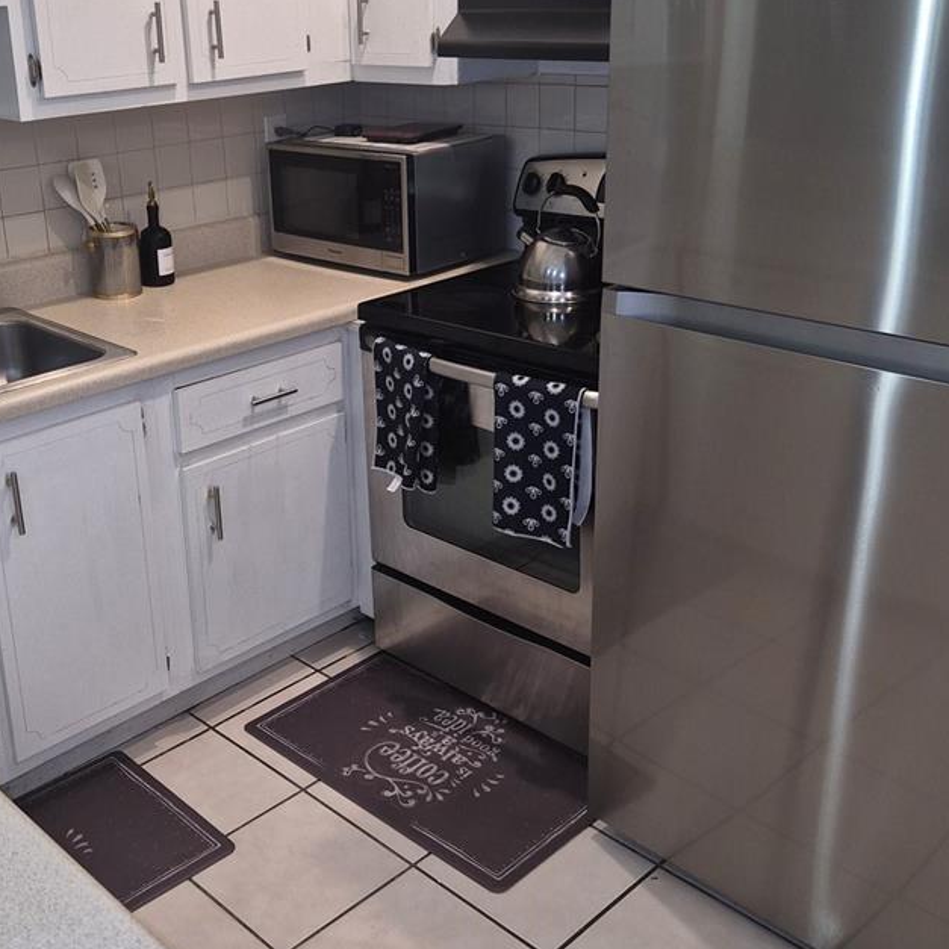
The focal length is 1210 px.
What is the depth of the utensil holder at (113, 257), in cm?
305.9
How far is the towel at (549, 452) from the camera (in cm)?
244.4
